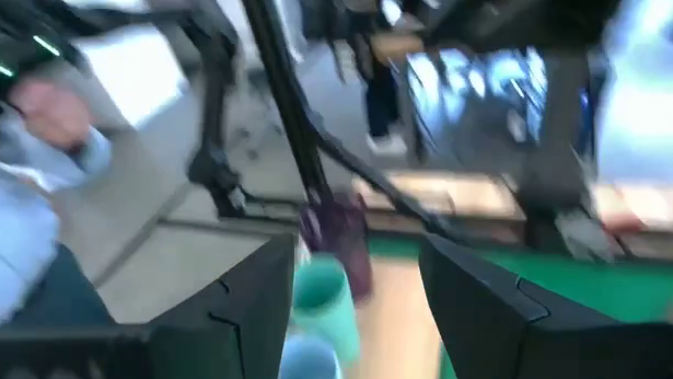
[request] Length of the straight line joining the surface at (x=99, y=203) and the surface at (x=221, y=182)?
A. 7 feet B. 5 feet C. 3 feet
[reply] A
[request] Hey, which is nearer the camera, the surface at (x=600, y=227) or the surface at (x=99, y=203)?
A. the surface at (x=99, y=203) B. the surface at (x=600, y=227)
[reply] B
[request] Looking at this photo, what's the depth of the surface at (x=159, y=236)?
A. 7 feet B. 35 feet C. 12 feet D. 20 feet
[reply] A
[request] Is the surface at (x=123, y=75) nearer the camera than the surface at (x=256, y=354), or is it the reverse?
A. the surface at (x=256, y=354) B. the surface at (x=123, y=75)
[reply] A
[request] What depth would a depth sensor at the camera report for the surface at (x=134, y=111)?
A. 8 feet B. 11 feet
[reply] B
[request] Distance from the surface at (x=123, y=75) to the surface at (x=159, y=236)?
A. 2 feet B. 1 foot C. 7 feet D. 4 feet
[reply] C
